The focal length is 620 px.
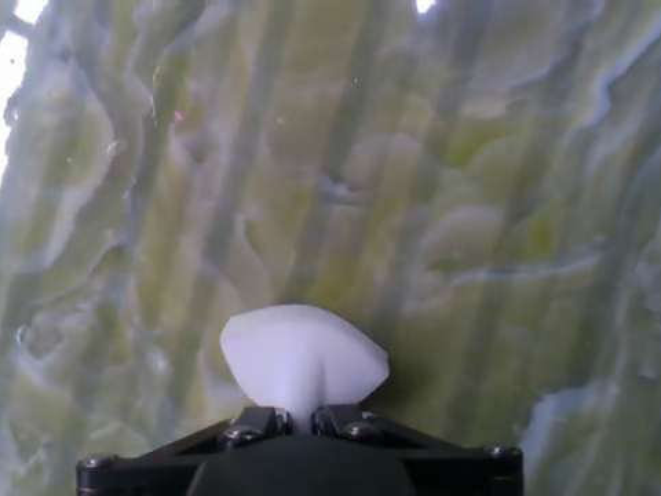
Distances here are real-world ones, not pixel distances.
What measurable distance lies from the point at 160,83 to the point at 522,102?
15.6 centimetres

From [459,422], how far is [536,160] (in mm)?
113

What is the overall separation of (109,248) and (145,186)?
32 millimetres

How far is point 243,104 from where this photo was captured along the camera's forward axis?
0.27 m

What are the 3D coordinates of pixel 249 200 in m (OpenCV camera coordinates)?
(-0.035, -0.021, 0.270)

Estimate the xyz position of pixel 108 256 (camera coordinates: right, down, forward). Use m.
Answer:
(-0.100, 0.004, 0.276)

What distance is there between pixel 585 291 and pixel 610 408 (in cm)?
4.8

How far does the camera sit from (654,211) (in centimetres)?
25.6

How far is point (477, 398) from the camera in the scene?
10.34 inches

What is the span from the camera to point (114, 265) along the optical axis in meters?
0.28

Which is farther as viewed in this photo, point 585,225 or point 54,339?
point 54,339

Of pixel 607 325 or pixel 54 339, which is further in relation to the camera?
pixel 54 339

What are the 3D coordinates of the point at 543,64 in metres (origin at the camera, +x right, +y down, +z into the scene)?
(0.087, -0.076, 0.259)

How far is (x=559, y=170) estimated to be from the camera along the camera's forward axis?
10.20 inches

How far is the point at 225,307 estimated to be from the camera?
27.2 cm

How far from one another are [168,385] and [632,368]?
0.20 m

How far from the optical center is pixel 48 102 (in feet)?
0.91

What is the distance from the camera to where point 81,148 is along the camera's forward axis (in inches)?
10.88

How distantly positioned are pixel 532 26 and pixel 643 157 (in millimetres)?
70

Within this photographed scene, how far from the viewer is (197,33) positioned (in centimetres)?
27.1
